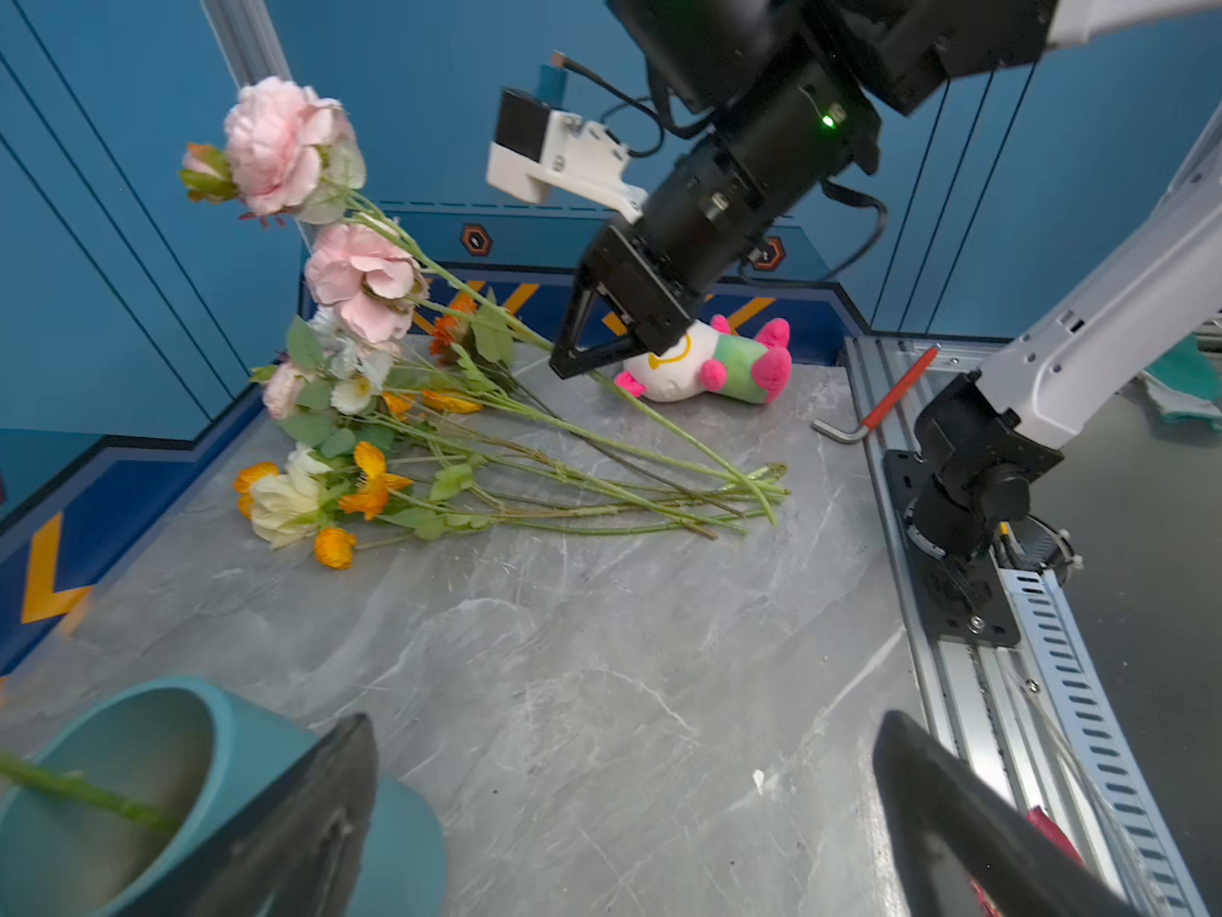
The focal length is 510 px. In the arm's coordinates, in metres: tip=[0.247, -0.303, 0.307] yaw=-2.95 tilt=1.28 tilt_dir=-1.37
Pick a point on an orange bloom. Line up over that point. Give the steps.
Orange bloom: at (367, 501)
Where the gripper would land: below the picture
Offset right in the picture ~ -0.236 m
Offset up in the picture ~ 0.272 m
Picture right, in the arm's axes = (cos(yaw), sin(yaw)) = (cos(-2.95), sin(-2.95)) = (-0.982, -0.190)
Picture up, in the arm's axes = (-sin(yaw), cos(yaw)) = (0.190, -0.982)
Move = offset right * picture right + offset up * picture up = -0.236 * (-0.982, -0.190) + 0.272 * (0.190, -0.982) = (0.283, -0.222) m
New position = tip + move = (0.247, -0.303) + (0.283, -0.222) = (0.530, -0.525) m
Distance to move = sqrt(0.283**2 + (-0.222)**2) = 0.360 m
Lined up before the move (within 0.02 m)? 0.360 >= 0.02, so no
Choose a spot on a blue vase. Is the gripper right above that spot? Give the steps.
Blue vase: at (179, 746)
Where the gripper would land: below the picture
Offset right in the picture ~ -0.179 m
Offset up in the picture ~ 0.041 m
Picture right, in the arm's axes = (cos(yaw), sin(yaw)) = (cos(-2.95), sin(-2.95)) = (-0.982, -0.190)
Picture up, in the arm's axes = (-sin(yaw), cos(yaw)) = (0.190, -0.982)
Move = offset right * picture right + offset up * picture up = -0.179 * (-0.982, -0.190) + 0.041 * (0.190, -0.982) = (0.184, -0.006) m
New position = tip + move = (0.247, -0.303) + (0.184, -0.006) = (0.431, -0.309) m
Distance to move = sqrt(0.184**2 + (-0.006)**2) = 0.184 m
Lined up (within 0.02 m)? 0.184 >= 0.02, so no
